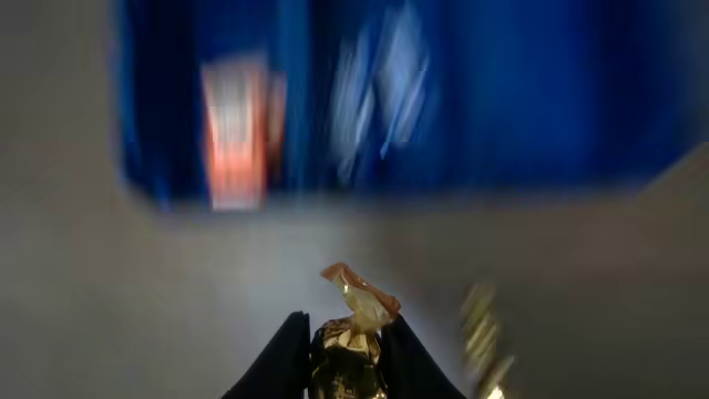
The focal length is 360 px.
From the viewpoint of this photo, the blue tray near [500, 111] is 22.8 cm away.
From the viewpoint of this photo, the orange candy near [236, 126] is 21.2 cm away.
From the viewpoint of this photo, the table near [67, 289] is 25.4 cm away.
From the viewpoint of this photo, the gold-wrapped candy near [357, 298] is 9.3 cm away.
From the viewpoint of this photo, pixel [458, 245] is 24.6 cm away.
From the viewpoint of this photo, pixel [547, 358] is 24.1 cm away.
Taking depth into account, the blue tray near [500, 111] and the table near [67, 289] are 31.9 cm apart.
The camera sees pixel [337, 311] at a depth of 24.7 cm.
